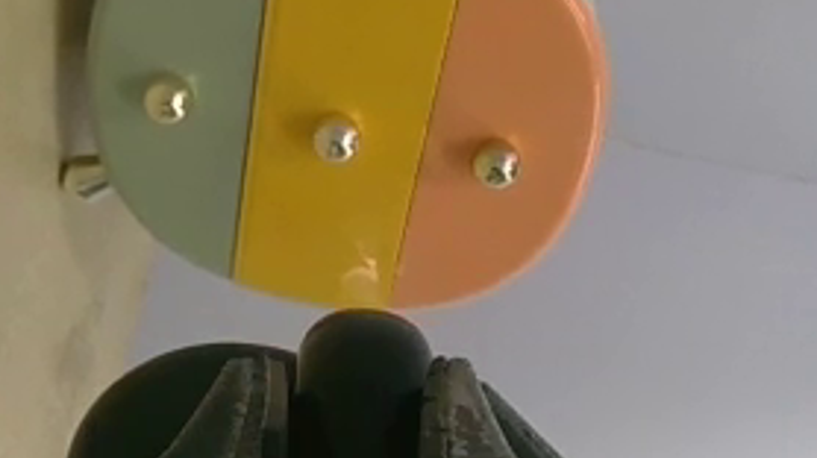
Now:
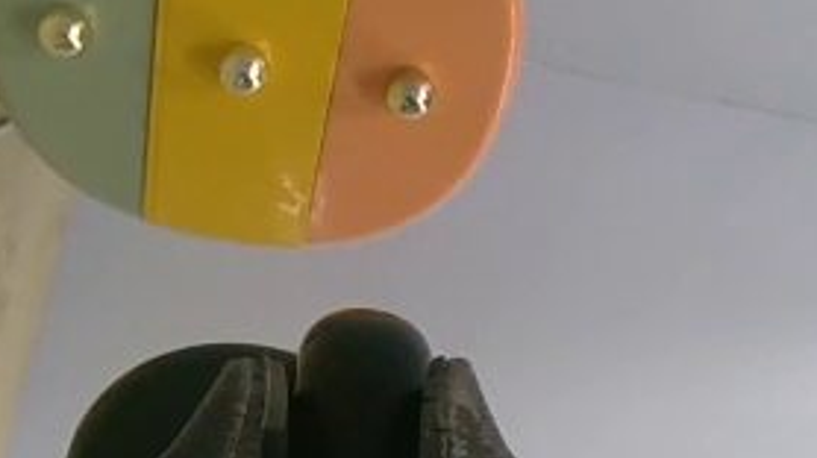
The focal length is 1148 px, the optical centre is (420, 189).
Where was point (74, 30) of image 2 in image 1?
[177, 99]
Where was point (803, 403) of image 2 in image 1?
out of view
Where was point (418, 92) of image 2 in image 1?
[504, 163]
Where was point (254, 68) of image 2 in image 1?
[347, 138]
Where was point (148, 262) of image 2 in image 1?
[225, 325]
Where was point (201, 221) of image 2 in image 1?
[288, 284]
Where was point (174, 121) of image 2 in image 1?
[268, 187]
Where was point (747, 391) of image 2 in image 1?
out of view
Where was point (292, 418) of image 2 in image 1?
on the gripper
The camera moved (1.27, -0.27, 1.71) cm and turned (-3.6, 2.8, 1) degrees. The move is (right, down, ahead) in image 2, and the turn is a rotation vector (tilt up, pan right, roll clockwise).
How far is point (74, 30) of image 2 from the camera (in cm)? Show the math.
Match in image 1: (177, 99)
Lens distortion: small
Without the rotation = (177, 99) rotated by (3.6, -2.8, -1) degrees = (114, 29)
Parallax in x = 114 − 74 = 40 px
Pixels from centre = 114 − 420 = -306 px
Depth = (focal length × move right − pixels from centre × move ahead) / parallax = (1148 × 1.27 − (-306) × 1.71) / 40 = (1457.96 − (-523.26)) / 40 = 1981.22 / 40 = 49.5 cm
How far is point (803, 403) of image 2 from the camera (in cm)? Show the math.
Match in image 1: out of view, so can't triangulate
Depth ≈ 94.6 cm
